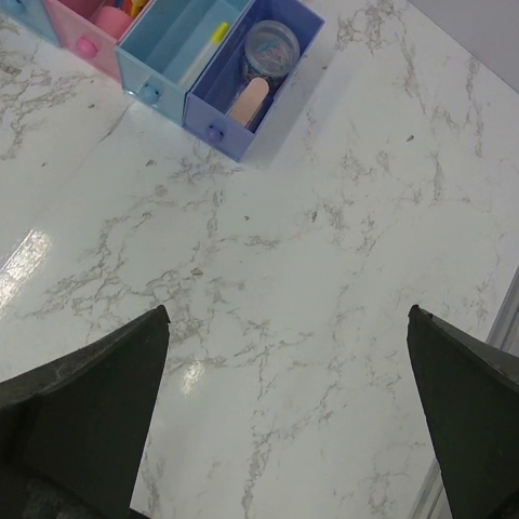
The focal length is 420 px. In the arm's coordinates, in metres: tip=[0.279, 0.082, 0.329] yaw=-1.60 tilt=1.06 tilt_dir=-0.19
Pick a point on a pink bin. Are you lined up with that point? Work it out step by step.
Pink bin: pixel (89, 26)
Spot straight below the gripper: (208, 329)
Offset right in the image ≈ -0.121 m
Offset up in the image ≈ 0.272 m
Image right, in the arm's axes = (cos(yaw), sin(yaw)) = (cos(-1.60), sin(-1.60)) = (-0.029, -1.000)
Image up, in the arm's axes = (-sin(yaw), cos(yaw)) = (1.000, -0.029)
Move = offset right · image right + offset up · image up = -0.121 · (-0.029, -1.000) + 0.272 · (1.000, -0.029) = (0.276, 0.113) m
New position = tip + move = (0.279, 0.082) + (0.276, 0.113) = (0.555, 0.195) m
Distance to move = √(0.276² + 0.113²) = 0.298 m
Lined up (within 0.02 m)? 0.298 ≥ 0.02, so no
